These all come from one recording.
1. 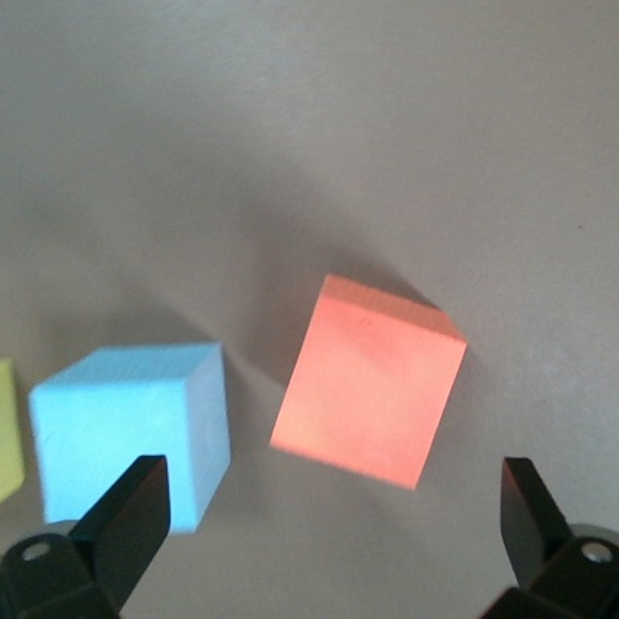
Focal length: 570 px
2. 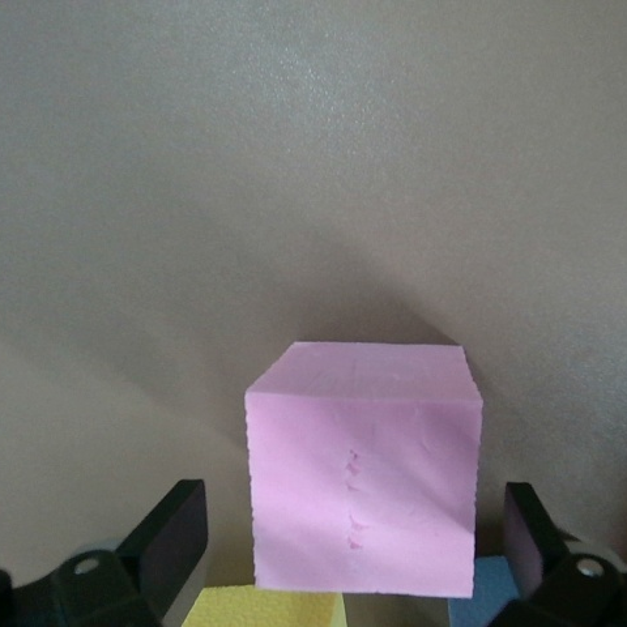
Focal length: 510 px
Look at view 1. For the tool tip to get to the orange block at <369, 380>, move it 0 inches to the right, 1 inch up and 2 inches forward.
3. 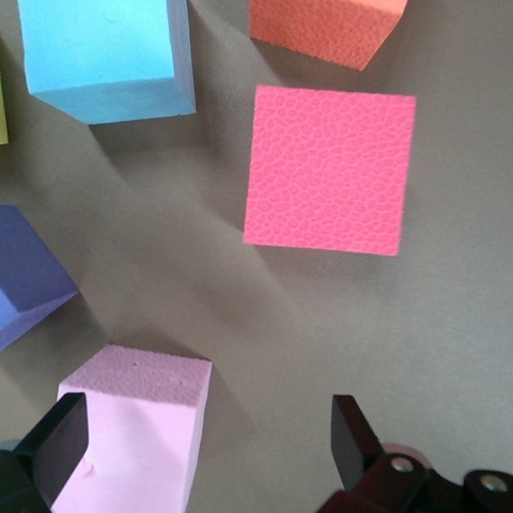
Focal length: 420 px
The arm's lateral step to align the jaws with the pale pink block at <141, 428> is 1 inch to the left.
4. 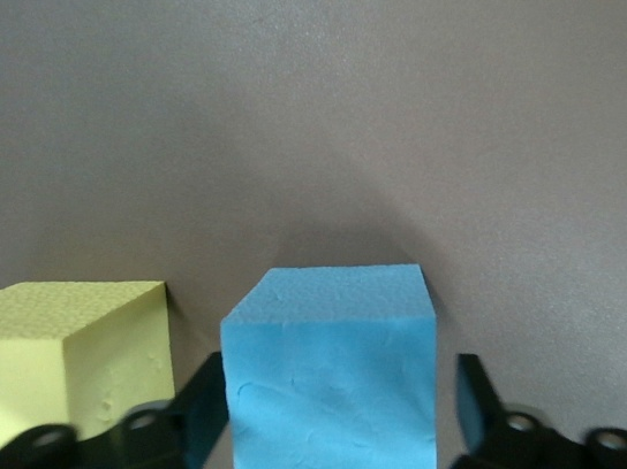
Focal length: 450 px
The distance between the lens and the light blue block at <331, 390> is 5 inches.
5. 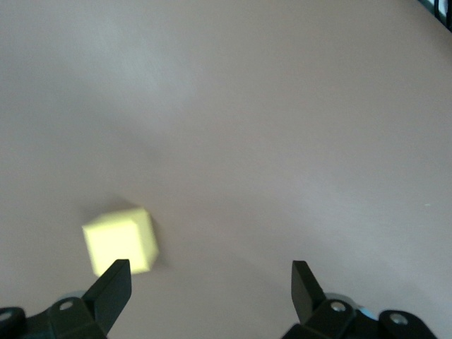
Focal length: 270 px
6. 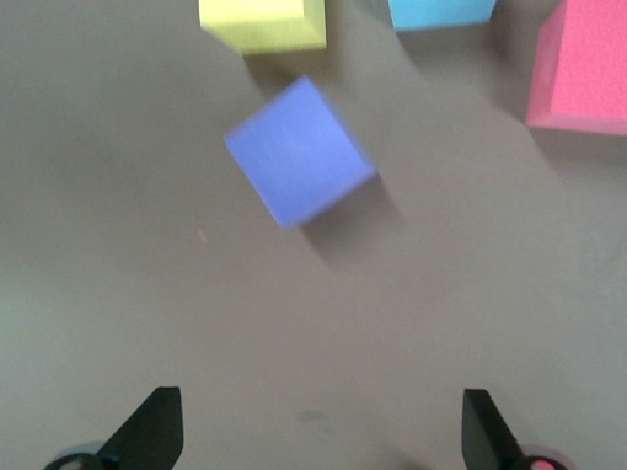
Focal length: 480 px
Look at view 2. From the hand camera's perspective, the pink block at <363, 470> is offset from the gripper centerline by 1 inch up.
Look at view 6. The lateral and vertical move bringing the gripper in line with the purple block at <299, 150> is 1 inch to the left and 4 inches up.
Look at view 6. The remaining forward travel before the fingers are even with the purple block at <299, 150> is 4 inches.
